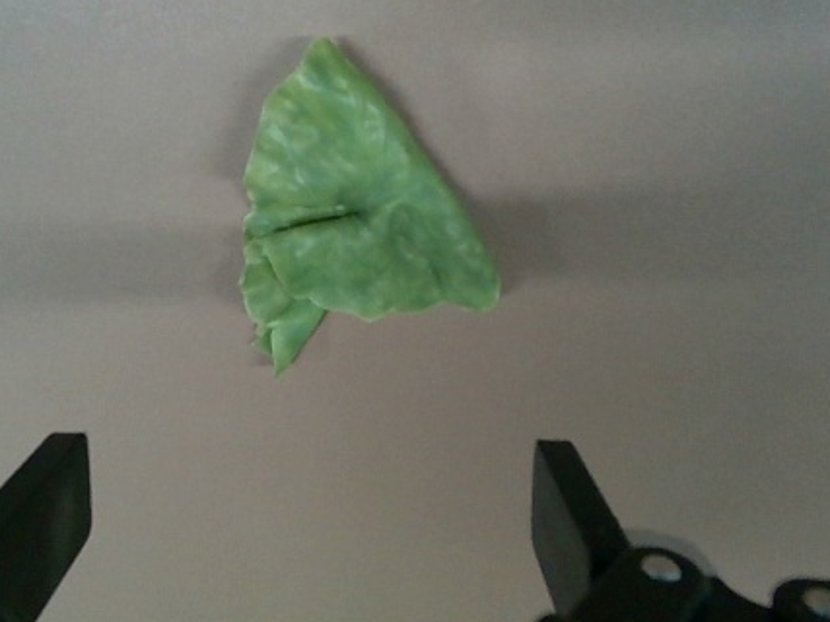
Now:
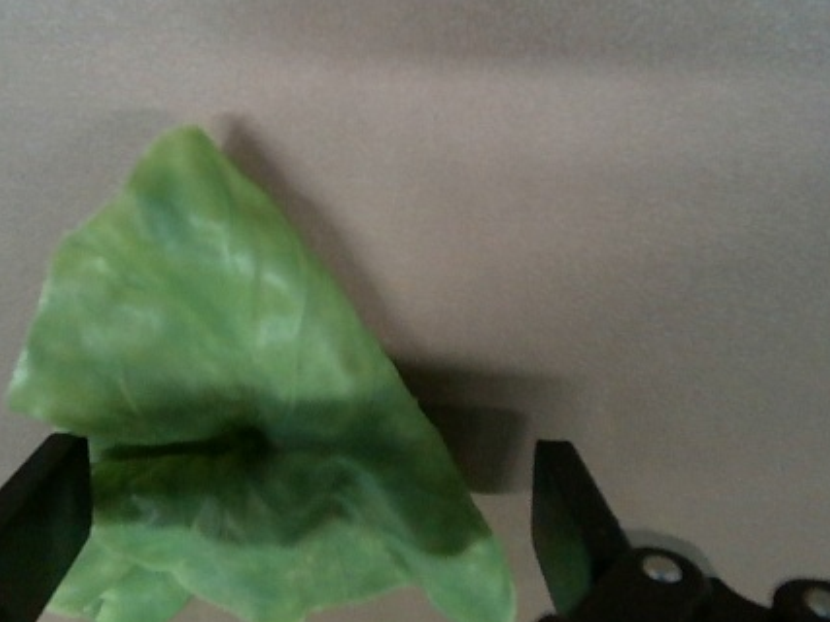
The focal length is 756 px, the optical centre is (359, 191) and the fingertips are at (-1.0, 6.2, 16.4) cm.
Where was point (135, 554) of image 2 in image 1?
[292, 289]
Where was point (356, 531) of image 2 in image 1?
[414, 254]
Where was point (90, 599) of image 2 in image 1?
[268, 318]
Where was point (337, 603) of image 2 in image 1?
[403, 309]
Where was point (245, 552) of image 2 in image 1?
[355, 266]
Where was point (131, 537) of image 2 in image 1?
[292, 270]
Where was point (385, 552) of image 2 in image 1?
[429, 270]
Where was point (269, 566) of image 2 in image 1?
[368, 276]
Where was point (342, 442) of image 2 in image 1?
[406, 195]
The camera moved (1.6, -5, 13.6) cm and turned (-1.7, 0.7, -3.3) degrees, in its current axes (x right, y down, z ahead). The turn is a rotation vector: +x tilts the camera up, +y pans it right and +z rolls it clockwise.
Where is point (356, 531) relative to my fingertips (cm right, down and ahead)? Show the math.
In image 1: (414, 254)
Lens distortion: small
Without the rotation = (414, 254) rotated by (1.7, -0.7, 3.3) degrees = (402, 234)
Disparity in y = 234 − 531 = -297 px
Pixels from centre = 234 − 191 = 43 px
Depth = (focal length × move down − pixels from centre × move ahead) ÷ disparity = (756 × (-5) − 43 × 13.6) ÷ (-297) = (-3780 − 584.8) ÷ (-297) = -4364.8 ÷ (-297) = 14.7 cm
Right of the camera = (x − centre x) × depth ÷ focal length = (356 − 359) × 14.7 ÷ 756 = -0.1 cm
Down from the camera = (y − centre y) × depth ÷ focal length = (531 − 191) × 14.7 ÷ 756 = 6.6 cm
Offset = (right, down, depth) − fingertips = (-0.1, 6.6, 14.7) − (-1.0, 6.2, 16.4) = (0.9, 0.4, -1.7) cm
Between the fingers? yes
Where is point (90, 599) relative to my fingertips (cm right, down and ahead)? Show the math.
In image 1: (268, 318)
Lens distortion: small
Without the rotation = (268, 318) rotated by (1.7, -0.7, 3.3) degrees = (253, 290)
Disparity in y = 290 − 599 = -309 px
Pixels from centre = 290 − 191 = 99 px
Depth = (focal length × move down − pixels from centre × move ahead) ÷ disparity = (756 × (-5) − 99 × 13.6) ÷ (-309) = (-3780 − 1346.4) ÷ (-309) = -5126.4 ÷ (-309) = 16.6 cm
Right of the camera ≈ -6.0 cm
Down from the camera ≈ 9.1 cm
Offset = (right, down, depth) − fingertips = (-6.0, 9.1, 16.6) − (-1.0, 6.2, 16.4) = (-5.0, 2.9, 0.2) cm
Between the fingers? no
